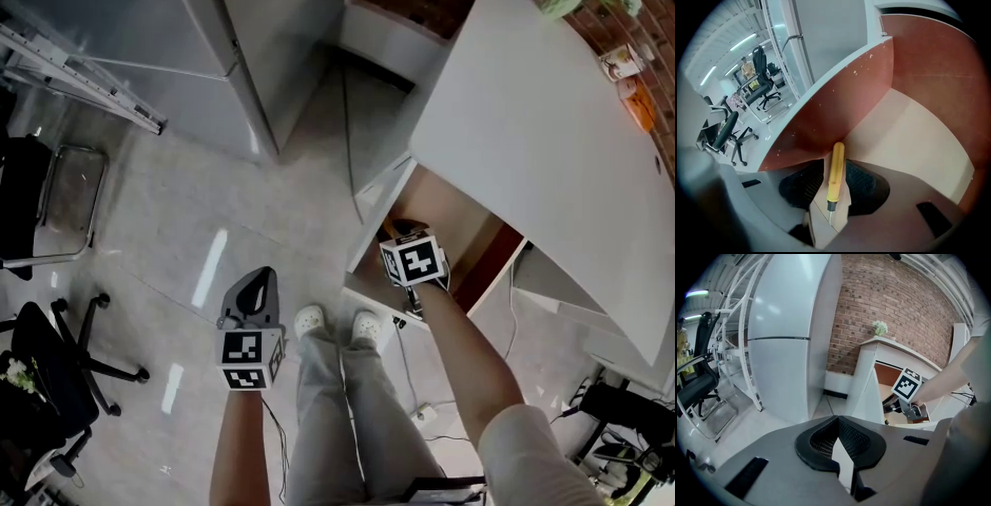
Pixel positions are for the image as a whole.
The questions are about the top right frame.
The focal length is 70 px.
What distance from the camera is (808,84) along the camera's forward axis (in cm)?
33.4

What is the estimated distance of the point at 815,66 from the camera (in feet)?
0.98

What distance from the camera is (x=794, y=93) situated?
0.82 metres

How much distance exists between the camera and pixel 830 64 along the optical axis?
1.087 ft

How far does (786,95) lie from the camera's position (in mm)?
1439

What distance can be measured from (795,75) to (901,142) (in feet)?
1.75

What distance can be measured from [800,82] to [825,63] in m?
0.16

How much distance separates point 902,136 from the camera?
0.09m

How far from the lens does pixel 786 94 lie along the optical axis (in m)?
1.49

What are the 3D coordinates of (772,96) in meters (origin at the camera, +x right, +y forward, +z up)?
(-1.285, 1.254, 0.597)

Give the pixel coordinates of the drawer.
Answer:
(824,108)

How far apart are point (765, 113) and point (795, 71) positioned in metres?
1.34

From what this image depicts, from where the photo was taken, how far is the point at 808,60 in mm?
263

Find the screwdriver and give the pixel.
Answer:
(835, 179)

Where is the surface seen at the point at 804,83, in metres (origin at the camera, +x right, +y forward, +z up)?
(-0.142, 0.318, 0.201)
